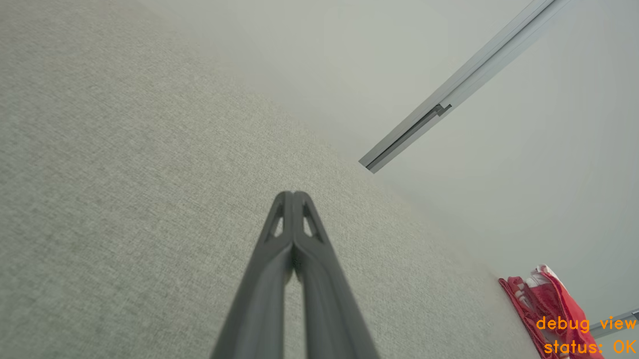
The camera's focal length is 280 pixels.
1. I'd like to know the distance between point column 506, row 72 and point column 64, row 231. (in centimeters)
78.9 cm
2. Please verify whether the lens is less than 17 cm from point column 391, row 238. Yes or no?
no
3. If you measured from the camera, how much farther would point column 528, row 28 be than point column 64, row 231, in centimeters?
Close to 46.1 cm.
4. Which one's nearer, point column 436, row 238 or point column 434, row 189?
Point column 436, row 238 is closer to the camera.
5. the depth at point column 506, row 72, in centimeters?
Looks like 63.8 cm.
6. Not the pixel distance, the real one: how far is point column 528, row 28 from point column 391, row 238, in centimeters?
The distance is about 57.7 cm.
